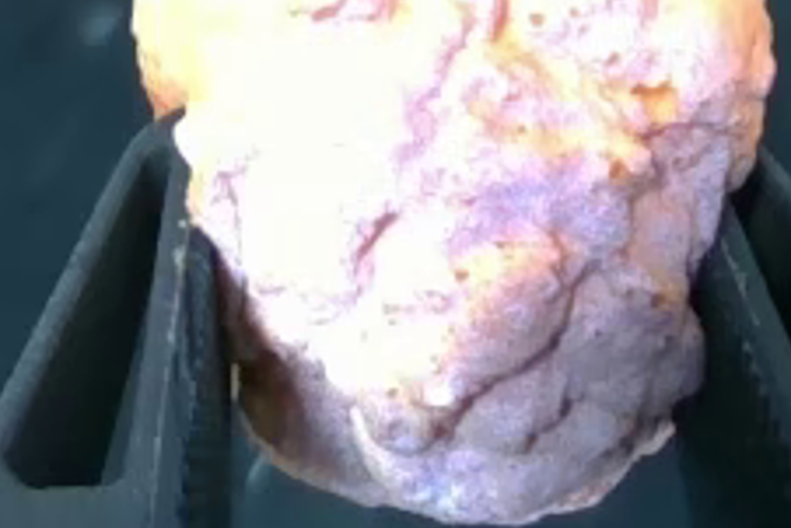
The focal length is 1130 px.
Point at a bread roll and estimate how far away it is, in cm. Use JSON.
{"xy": [456, 141], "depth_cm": 8.9}
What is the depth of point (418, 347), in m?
0.088
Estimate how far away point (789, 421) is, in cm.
8.2
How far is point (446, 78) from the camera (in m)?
0.091
